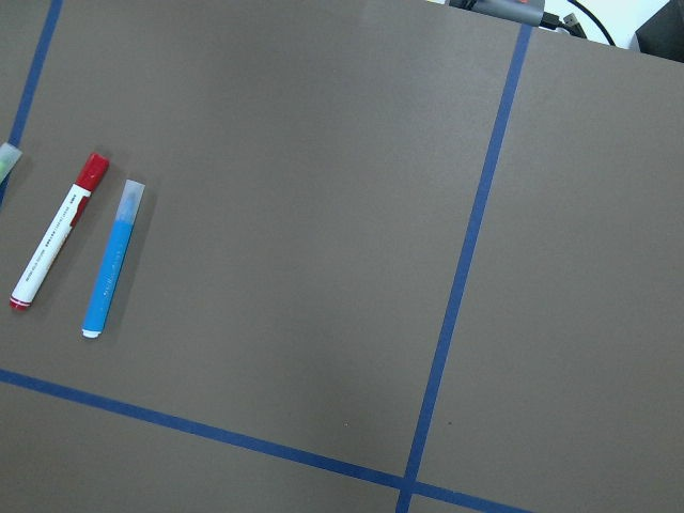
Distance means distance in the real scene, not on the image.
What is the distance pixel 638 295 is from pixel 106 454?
460 mm

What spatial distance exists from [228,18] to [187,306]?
251 millimetres

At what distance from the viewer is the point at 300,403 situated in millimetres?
407

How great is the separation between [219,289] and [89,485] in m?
0.193

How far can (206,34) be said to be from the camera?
0.428 metres

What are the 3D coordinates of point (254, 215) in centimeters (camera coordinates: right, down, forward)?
(-7.4, -3.3, 41.7)

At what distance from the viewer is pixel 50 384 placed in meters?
0.410

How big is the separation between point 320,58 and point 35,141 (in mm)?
255

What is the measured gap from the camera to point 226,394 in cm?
40.8

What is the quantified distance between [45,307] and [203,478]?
19.5 cm

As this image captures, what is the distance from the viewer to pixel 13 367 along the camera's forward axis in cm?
41.1

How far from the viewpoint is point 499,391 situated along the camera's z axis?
406mm

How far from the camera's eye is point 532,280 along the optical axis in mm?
411

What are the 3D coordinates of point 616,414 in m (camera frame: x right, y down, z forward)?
(0.224, 0.131, 0.403)

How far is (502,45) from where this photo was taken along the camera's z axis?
0.424 m

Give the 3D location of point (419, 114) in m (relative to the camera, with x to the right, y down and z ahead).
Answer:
(0.066, -0.120, 0.422)

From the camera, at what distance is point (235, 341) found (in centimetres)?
41.0

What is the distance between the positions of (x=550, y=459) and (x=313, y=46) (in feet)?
1.308
